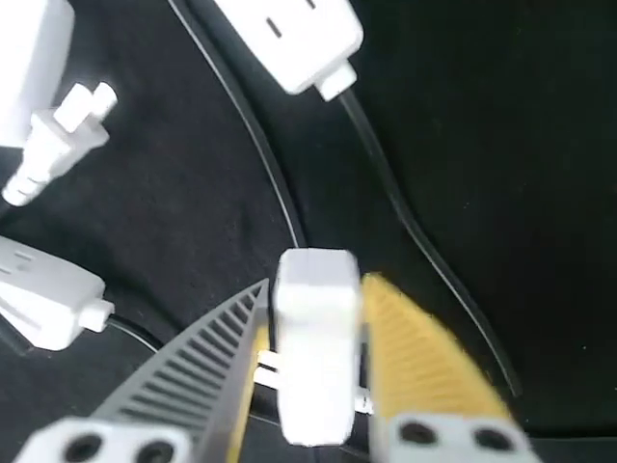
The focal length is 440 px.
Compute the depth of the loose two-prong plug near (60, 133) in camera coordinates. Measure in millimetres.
135 millimetres.

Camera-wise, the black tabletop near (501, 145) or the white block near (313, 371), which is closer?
The white block.

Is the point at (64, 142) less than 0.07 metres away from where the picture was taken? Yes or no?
No.

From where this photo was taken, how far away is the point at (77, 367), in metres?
0.180 metres.

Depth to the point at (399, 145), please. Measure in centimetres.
14.9 centimetres.

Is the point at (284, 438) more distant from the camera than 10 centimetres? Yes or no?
Yes.

